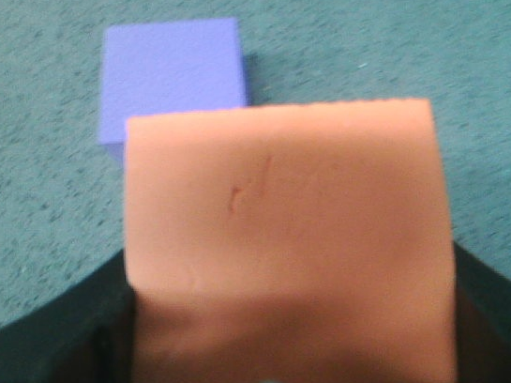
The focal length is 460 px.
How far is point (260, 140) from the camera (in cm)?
8.7
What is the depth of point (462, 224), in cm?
23.1
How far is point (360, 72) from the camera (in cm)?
27.3
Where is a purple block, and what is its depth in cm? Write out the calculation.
Position in the image: (181, 66)
Endpoints: (102, 95), (245, 85)
Size in pixels = sqrt((245 - 102)**2 + (95 - 85)**2) = 143 px
True size ~ 6.1 cm
Depth = focal length * true size / size in pixels = 460 * 6.1 / 143 = 19.6 cm
